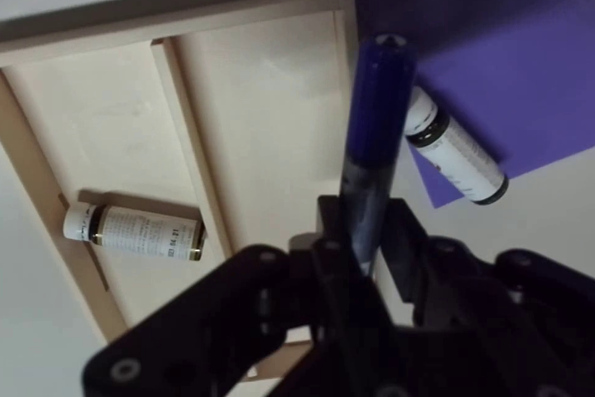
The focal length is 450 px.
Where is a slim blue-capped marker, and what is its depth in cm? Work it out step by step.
Location: (385, 64)
Opposite edges: (346, 148), (397, 157)
Span in the image = √((397 − 346)² + (157 − 148)²) = 52 px
Real span ≈ 1.7 cm
Depth = focal length × real span ÷ span in the image = 450 × 1.7 ÷ 52 = 14.7 cm
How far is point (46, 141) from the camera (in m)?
0.247
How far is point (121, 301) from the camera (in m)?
0.315
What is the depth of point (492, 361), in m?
0.080
